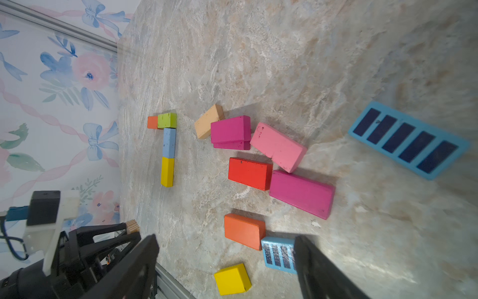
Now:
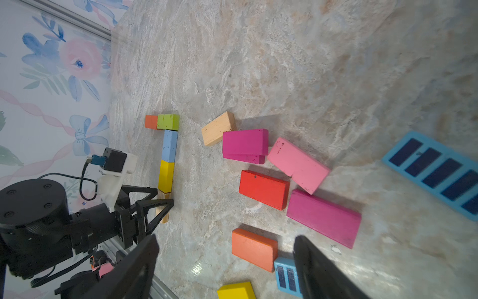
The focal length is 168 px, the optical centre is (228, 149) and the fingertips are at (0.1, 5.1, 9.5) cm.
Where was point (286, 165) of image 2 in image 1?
[266, 148]
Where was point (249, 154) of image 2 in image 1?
[232, 140]
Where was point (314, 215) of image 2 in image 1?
[294, 193]
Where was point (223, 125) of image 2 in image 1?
[212, 118]
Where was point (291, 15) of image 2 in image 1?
[266, 8]
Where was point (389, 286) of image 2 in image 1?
[363, 253]
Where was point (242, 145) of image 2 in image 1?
[227, 133]
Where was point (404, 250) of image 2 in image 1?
[375, 217]
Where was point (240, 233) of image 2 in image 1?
[231, 217]
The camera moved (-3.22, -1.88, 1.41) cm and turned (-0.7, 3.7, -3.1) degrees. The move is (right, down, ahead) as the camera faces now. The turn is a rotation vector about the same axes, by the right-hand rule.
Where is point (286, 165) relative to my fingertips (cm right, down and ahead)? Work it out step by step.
Match in image 1: (266, 148)
Lens distortion: small
Corrected for the turn = (266, 148) rotated by (0.7, -3.7, 3.1) degrees = (255, 148)
Disparity in x = 255 - 286 = -31 px
Pixels from centre = 255 - 228 = 27 px
Depth = (focal length * move right - pixels from centre * move ahead) / disparity = (168 * (-3.22) - 27 * 1.41) / (-31) = (-540.96 - 38.07) / (-31) = -579.03 / (-31) = 18.7 cm
Right of the camera = (x - centre x) * depth / focal length = (286 - 228) * 18.7 / 168 = 6.5 cm
Down from the camera = (y - centre y) * depth / focal length = (165 - 149) * 18.7 / 168 = 1.8 cm
From the fingertips = (right, down, depth) - fingertips = (6.5, 1.8, 18.7) - (0.1, 5.1, 9.5) = (6.4, -3.3, 9.2) cm
Is that point where the fingertips would close? no
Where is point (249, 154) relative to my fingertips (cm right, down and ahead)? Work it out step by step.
Match in image 1: (232, 140)
Lens distortion: small
Corrected for the turn = (232, 140) rotated by (0.7, -3.7, 3.1) degrees = (222, 138)
Disparity in x = 222 - 249 = -27 px
Pixels from centre = 222 - 228 = -6 px
Depth = (focal length * move right - pixels from centre * move ahead) / disparity = (168 * (-3.22) - (-6) * 1.41) / (-27) = (-540.96 - (-8.46)) / (-27) = -532.5 / (-27) = 19.7 cm
Right of the camera = (x - centre x) * depth / focal length = (249 - 228) * 19.7 / 168 = 2.5 cm
Down from the camera = (y - centre y) * depth / focal length = (154 - 149) * 19.7 / 168 = 0.6 cm
From the fingertips = (right, down, depth) - fingertips = (2.5, 0.6, 19.7) - (0.1, 5.1, 9.5) = (2.4, -4.5, 10.2) cm
Is that point where the fingertips would close? no
